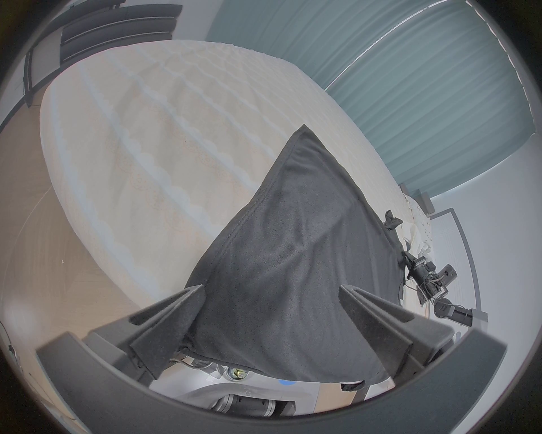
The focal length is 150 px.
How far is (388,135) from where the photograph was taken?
3.566ft

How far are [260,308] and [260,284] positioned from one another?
0.024 m

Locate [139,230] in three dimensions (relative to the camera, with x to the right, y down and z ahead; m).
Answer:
(-0.113, 0.012, 0.100)

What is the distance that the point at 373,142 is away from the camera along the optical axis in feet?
4.010

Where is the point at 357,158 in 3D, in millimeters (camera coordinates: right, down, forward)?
(347, -233, 507)

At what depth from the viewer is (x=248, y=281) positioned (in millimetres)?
133

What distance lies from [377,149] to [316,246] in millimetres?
1663

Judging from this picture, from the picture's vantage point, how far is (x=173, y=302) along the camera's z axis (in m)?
0.065

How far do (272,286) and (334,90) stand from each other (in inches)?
66.22

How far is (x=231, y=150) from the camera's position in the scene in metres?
0.185

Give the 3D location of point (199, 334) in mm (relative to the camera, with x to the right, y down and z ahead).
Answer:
(-61, 101, 96)

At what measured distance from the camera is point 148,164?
0.390 feet

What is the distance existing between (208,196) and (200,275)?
0.262ft

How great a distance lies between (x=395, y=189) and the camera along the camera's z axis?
0.885 meters

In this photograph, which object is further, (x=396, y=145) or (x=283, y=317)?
(x=396, y=145)

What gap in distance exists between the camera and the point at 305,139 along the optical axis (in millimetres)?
296

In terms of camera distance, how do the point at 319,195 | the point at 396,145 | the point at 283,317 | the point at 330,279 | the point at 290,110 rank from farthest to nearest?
1. the point at 396,145
2. the point at 290,110
3. the point at 319,195
4. the point at 330,279
5. the point at 283,317

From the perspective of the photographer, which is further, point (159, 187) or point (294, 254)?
point (294, 254)

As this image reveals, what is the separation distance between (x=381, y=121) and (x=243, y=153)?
161.9 centimetres

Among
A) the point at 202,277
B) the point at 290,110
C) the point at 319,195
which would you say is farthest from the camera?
the point at 290,110

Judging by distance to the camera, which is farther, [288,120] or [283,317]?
[288,120]

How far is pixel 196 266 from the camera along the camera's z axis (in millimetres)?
115

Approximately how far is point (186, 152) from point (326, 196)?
0.232 metres
